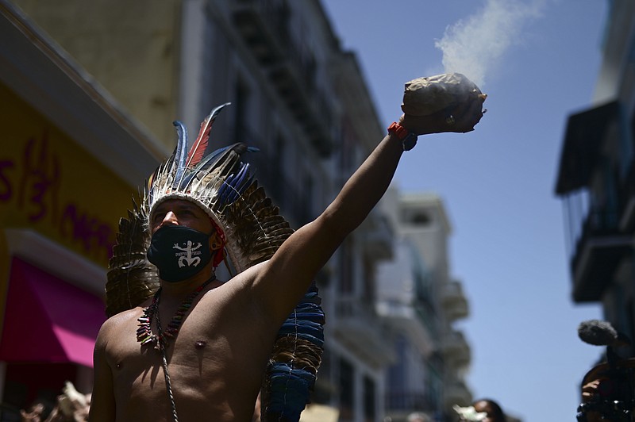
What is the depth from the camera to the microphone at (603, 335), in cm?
368.9
